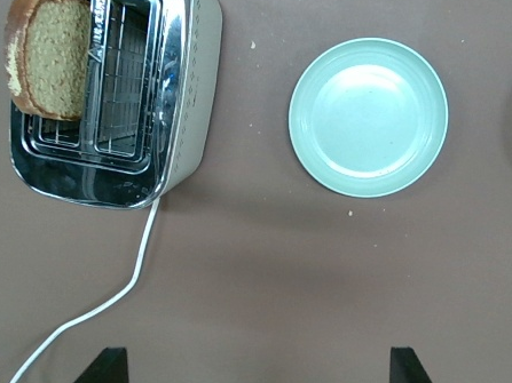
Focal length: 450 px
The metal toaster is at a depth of 40.8 cm.
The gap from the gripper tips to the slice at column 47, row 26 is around 33.7 cm.
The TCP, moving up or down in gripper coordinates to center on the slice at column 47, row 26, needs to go 17.8 cm up.
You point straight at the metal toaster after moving 13.1 cm left and 8.2 cm up.
